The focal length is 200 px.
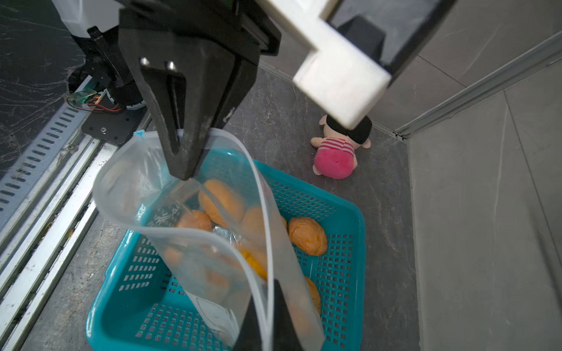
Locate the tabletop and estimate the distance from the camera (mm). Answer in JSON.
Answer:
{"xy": [289, 115], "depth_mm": 517}

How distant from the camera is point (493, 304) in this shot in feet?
1.256

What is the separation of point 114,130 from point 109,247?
190mm

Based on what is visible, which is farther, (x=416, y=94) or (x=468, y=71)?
(x=416, y=94)

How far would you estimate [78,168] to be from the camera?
33.0 cm

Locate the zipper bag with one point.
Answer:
[195, 267]

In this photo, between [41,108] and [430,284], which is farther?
[430,284]

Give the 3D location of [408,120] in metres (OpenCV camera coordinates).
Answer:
(0.470, -0.177, 0.669)

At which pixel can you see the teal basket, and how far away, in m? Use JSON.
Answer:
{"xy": [361, 234], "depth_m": 0.352}

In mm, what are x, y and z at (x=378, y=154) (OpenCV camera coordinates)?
(325, -59, 590)

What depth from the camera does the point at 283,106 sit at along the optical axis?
1.710 ft

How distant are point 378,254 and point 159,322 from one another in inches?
18.26

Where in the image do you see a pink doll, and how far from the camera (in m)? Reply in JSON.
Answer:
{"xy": [334, 158], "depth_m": 0.449}

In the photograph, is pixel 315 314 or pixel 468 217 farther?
pixel 468 217

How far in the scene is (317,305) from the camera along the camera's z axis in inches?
13.16

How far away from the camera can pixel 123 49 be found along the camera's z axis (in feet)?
0.344

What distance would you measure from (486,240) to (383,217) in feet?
0.638

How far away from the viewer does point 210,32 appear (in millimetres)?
90

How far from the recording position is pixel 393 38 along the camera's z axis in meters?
0.058

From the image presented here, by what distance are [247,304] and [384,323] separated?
16.47 inches

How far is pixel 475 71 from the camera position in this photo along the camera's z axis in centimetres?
50.2
